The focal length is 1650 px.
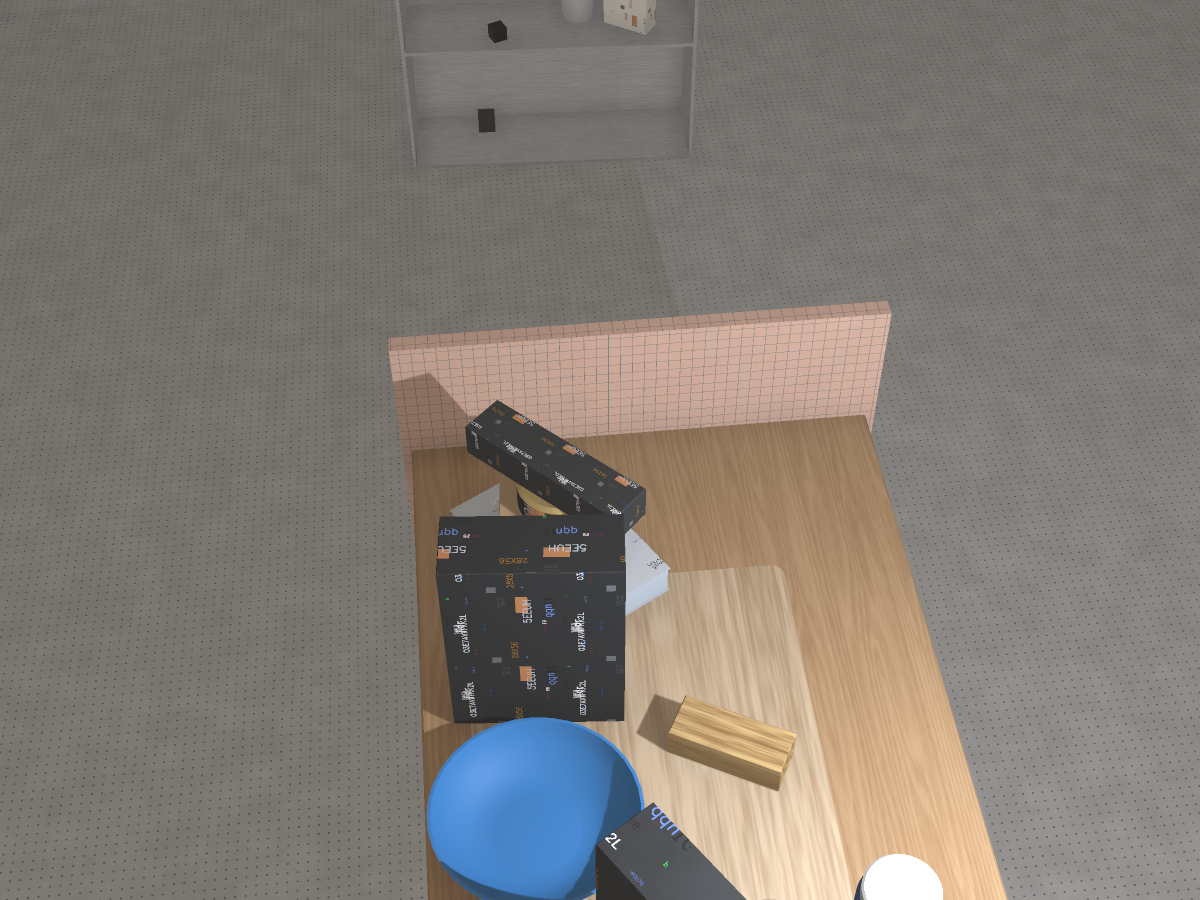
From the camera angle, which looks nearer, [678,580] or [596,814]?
[596,814]

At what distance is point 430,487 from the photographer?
69.52 inches

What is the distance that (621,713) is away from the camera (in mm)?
1554

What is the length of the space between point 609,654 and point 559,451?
213 millimetres

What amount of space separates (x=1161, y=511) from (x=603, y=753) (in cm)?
152.7

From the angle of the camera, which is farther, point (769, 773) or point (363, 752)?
point (363, 752)

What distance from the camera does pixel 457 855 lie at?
4.755 feet

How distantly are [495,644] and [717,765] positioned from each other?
0.24 metres

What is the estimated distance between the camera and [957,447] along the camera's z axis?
2.81 meters

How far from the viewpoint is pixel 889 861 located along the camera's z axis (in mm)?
1300

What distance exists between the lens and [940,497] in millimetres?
2731

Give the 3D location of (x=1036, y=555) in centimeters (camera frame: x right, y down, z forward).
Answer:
(70.1, 16.9, 264.7)

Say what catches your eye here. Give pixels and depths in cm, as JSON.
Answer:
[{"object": "box", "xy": [552, 466], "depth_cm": 156.9}, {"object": "bowl", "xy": [530, 809], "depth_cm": 149.7}]

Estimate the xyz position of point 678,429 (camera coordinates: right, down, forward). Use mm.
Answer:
(87, -23, 1822)

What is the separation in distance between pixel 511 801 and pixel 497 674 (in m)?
0.12

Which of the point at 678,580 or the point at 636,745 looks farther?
the point at 678,580

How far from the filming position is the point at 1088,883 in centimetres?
225.9

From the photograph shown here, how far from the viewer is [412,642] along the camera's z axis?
2.54 metres
